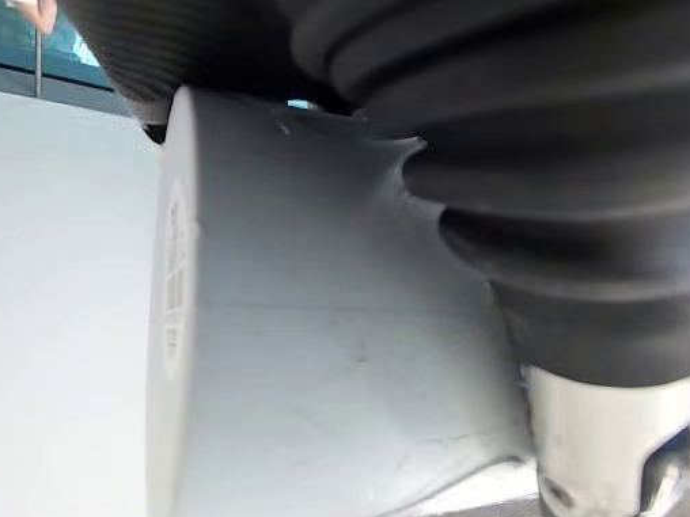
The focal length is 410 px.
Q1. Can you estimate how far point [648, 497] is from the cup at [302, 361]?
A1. 64 mm

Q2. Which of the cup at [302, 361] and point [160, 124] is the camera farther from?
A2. point [160, 124]

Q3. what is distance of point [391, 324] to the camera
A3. 71 mm

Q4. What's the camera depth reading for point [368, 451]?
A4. 67 mm

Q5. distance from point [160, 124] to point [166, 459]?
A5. 71 mm

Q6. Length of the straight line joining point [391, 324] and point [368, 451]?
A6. 21 mm

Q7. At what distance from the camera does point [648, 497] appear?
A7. 72 mm

